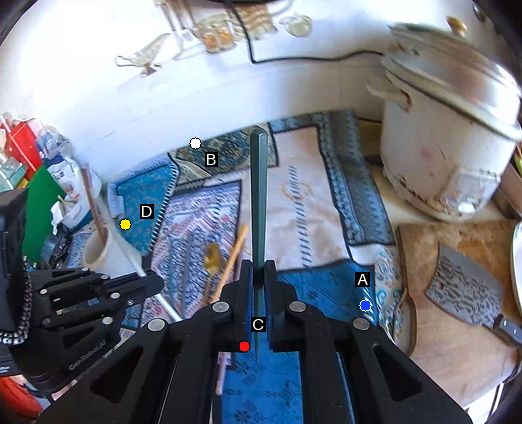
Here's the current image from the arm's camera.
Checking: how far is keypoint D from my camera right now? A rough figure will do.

Around 0.42 m

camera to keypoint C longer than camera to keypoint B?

No

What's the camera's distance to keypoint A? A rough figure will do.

Around 0.20 m

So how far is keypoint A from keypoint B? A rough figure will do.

Around 0.44 m

